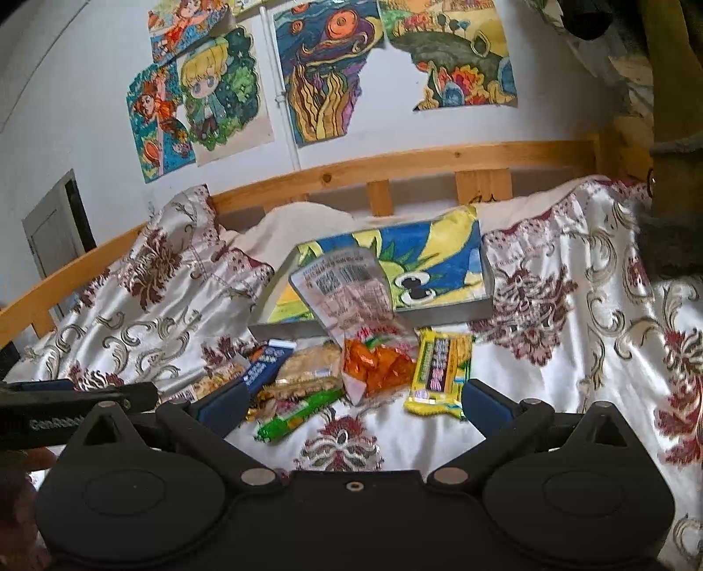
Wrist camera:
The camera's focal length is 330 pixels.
the yellow bar depth - 285mm.
the green stick depth value - 300mm.
distance between the surface at (385, 352) and the surface at (431, 241) - 296mm.
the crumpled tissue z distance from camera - Crumpled tissue not found.
